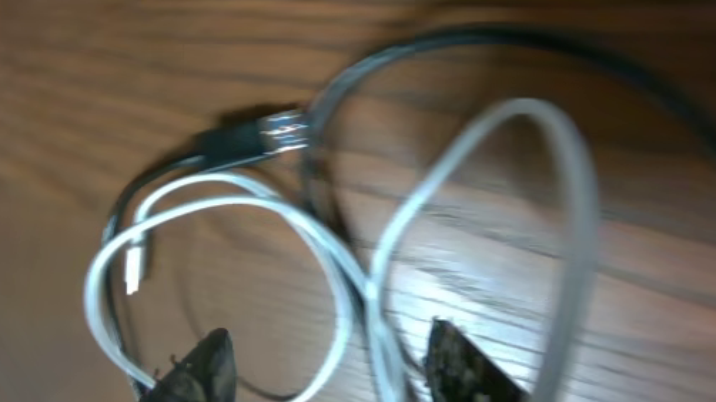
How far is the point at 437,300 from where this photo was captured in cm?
14.6

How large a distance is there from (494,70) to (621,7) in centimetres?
3.0

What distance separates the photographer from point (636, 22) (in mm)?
110

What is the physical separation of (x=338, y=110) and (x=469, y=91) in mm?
40

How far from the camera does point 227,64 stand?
157 millimetres

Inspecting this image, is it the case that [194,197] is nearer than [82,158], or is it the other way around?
[194,197]

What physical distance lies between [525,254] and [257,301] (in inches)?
3.92

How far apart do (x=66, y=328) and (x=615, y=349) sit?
25.7cm

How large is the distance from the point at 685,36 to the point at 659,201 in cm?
3.8

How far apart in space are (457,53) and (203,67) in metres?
0.089

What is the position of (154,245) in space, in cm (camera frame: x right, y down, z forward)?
(-8.9, 2.0, 19.4)

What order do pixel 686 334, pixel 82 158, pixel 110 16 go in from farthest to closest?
pixel 82 158
pixel 110 16
pixel 686 334

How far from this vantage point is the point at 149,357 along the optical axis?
215mm

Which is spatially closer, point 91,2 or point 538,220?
point 538,220

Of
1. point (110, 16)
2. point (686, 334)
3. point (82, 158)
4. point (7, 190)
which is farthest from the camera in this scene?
point (7, 190)

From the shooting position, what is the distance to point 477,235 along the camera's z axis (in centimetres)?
13.7

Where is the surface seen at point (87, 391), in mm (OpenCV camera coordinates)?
(-152, 108, 246)

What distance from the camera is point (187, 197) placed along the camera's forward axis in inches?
7.07

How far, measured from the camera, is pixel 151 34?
168 millimetres

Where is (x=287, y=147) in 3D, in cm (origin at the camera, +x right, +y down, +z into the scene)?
(-2.4, -1.8, 15.3)

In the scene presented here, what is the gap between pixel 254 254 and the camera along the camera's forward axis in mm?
172

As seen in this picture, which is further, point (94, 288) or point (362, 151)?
point (94, 288)

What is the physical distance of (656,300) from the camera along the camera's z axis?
0.401 feet
